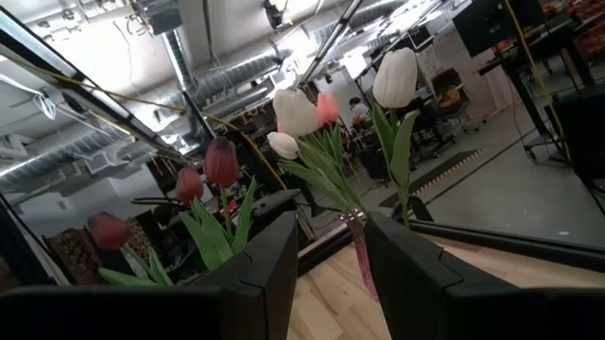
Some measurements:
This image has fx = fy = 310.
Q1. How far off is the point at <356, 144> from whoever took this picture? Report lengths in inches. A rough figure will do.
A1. 205 in

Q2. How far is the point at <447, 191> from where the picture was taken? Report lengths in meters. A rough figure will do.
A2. 3.03 m

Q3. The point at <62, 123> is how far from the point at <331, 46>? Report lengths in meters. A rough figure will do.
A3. 3.83 m

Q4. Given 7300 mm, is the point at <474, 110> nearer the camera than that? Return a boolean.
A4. True

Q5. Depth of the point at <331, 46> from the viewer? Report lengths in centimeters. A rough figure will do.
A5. 465 cm

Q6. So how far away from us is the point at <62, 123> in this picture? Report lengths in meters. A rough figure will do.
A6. 3.94 m

